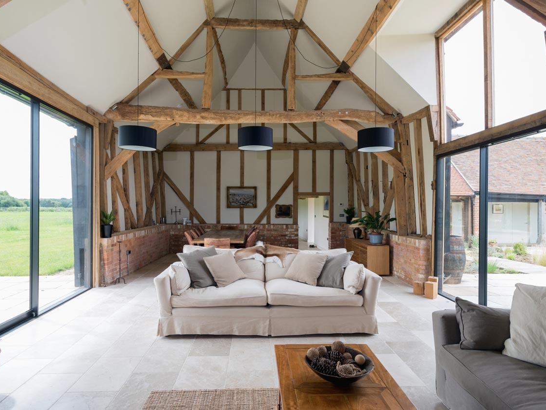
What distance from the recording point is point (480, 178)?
15.8ft

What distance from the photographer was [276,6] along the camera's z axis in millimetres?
6683

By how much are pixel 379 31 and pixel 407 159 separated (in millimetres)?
2530

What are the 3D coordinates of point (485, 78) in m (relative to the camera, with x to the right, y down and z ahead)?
(2.78, -1.65, 4.50)

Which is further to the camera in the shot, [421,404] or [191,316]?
[191,316]

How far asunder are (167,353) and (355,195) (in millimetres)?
8195

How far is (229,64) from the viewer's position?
370 inches

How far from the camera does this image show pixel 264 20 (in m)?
6.65

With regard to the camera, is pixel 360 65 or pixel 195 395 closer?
pixel 195 395

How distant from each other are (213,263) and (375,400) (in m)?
2.73

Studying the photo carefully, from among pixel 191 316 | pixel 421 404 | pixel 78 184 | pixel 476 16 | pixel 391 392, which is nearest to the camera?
pixel 391 392

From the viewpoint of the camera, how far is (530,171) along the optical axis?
396 centimetres

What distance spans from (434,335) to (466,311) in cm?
32

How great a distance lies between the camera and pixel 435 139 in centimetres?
572

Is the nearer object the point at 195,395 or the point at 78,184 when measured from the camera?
the point at 195,395

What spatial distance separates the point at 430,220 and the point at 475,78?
8.29 feet

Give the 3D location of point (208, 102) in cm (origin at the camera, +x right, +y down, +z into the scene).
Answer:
(-123, -195, 662)

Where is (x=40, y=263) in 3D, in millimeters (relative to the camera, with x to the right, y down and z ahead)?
(-3106, 781, 4650)

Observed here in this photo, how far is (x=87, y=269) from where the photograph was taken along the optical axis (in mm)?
5979

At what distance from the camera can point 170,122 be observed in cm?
653

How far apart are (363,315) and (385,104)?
4373mm

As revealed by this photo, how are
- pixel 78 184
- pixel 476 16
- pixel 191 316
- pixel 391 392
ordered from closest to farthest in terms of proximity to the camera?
pixel 391 392 < pixel 191 316 < pixel 476 16 < pixel 78 184

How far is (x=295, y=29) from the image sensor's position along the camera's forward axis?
6.70 meters
